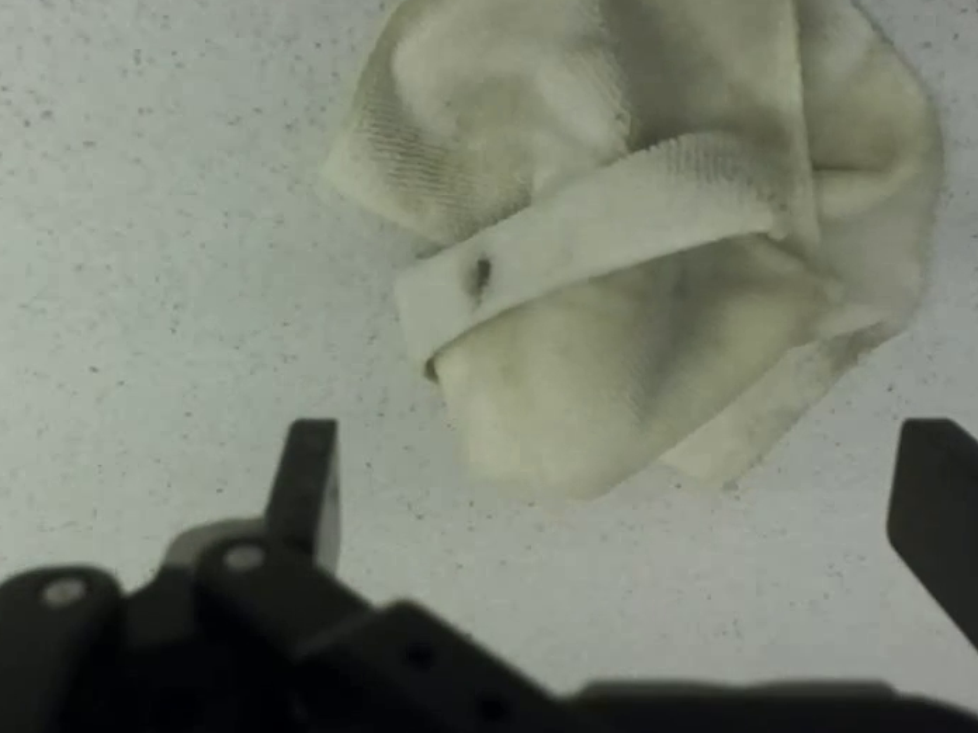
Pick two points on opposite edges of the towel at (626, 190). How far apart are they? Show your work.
True size ≈ 15.7 cm
Edge pixels: (402, 324), (883, 39)
Size in the image = sqrt((883 - 402)^2 + (324 - 39)^2) = 559 px
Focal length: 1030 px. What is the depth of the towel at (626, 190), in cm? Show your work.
Depth = focal length * true size / size in the image = 1030 * 15.7 / 559 = 28.9 cm
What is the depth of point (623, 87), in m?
0.281
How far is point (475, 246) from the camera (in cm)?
30.1
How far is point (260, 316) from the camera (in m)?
0.336
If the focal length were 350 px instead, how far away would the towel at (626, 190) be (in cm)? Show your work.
Depth = focal length * true size / size in the image = 350 * 15.7 / 559 = 9.8 cm
